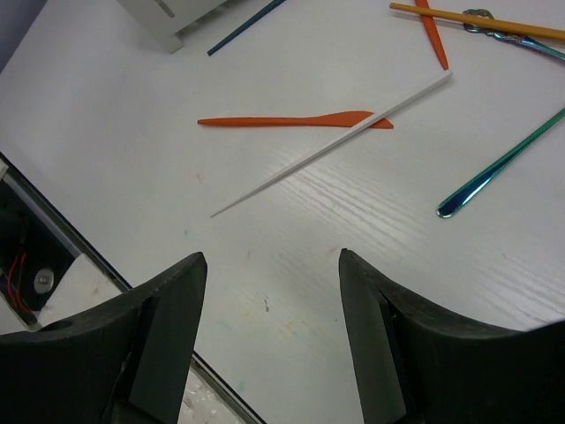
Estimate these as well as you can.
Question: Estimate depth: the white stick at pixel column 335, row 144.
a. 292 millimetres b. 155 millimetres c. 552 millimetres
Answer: a

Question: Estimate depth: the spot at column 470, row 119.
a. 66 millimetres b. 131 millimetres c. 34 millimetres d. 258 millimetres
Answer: d

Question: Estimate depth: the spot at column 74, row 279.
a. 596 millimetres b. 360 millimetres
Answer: b

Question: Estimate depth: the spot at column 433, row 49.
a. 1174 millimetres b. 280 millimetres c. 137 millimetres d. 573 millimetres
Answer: b

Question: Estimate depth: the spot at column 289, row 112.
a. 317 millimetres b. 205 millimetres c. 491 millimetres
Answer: a

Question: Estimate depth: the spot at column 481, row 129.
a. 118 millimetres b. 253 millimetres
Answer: b

